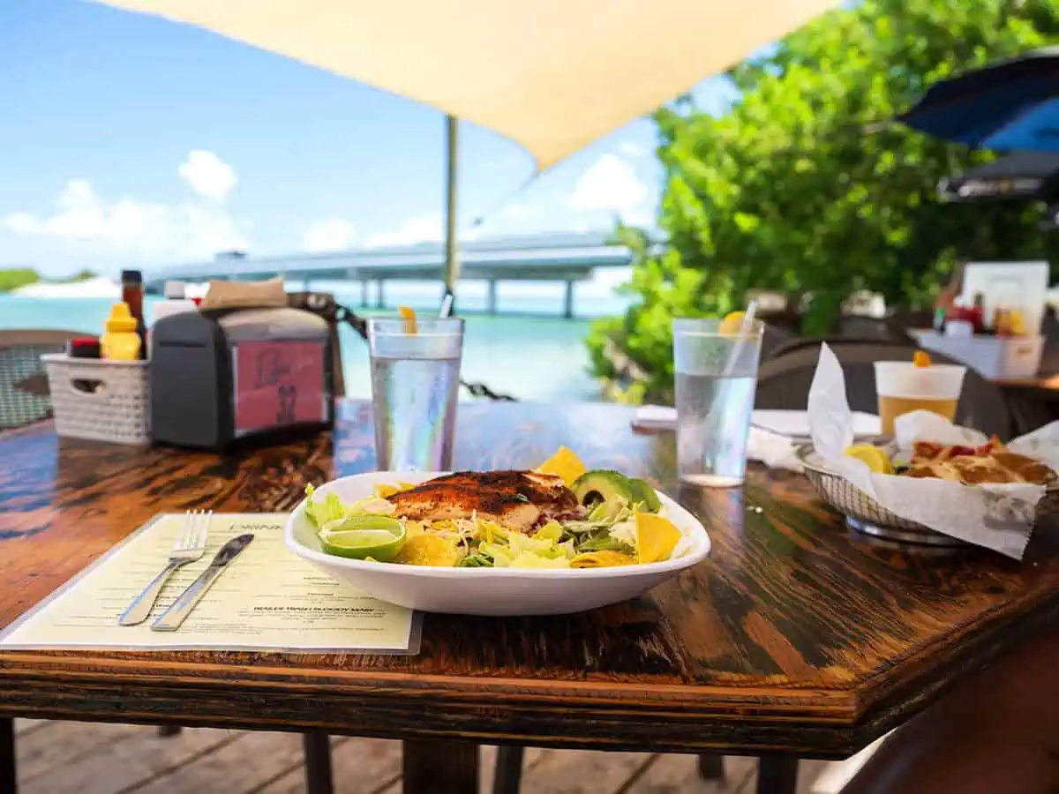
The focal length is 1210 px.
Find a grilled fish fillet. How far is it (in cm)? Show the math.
Pixel: (488, 498)
Endpoints: (388, 498), (575, 497)
Size in pixels = √((575 − 388)² + (498 − 497)²) = 187 px
Physical size ≈ 12.9 cm
Distance = focal length × physical size / size in pixels = 1210 × 12.9 / 187 = 83.5 cm
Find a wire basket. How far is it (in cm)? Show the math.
Pixel: (865, 506)
Endpoints: (798, 455), (957, 546)
Size in pixels = √((957 − 798)² + (546 − 455)²) = 183 px
Physical size ≈ 14.6 cm
Distance = focal length × physical size / size in pixels = 1210 × 14.6 / 183 = 96.5 cm
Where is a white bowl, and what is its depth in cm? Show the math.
Pixel: (487, 579)
Endpoints: (284, 541), (700, 560)
Size in pixels = √((700 − 284)² + (560 − 541)²) = 416 px
Physical size ≈ 25.3 cm
Distance = focal length × physical size / size in pixels = 1210 × 25.3 / 416 = 73.6 cm
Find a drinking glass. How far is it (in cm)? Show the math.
Pixel: (713, 398)
Endpoints: (710, 485), (715, 319)
Size in pixels = √((715 − 710)² + (485 − 319)²) = 166 px
Physical size ≈ 15.3 cm
Distance = focal length × physical size / size in pixels = 1210 × 15.3 / 166 = 111.5 cm
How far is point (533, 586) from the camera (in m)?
0.720
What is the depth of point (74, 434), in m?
1.304
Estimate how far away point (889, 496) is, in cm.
92.5
